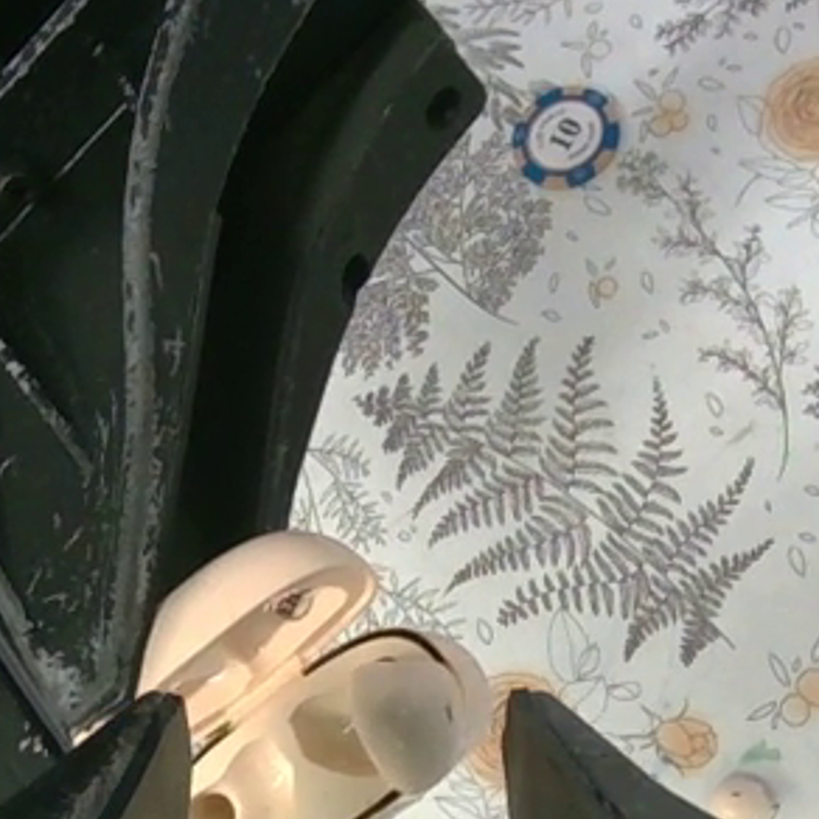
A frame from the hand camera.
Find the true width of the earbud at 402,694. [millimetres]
My estimate is 14 millimetres.

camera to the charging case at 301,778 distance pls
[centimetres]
Approximately 18 centimetres.

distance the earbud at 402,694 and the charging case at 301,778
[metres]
It comes to 0.02 metres.

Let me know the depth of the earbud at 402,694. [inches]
Roughly 7 inches.

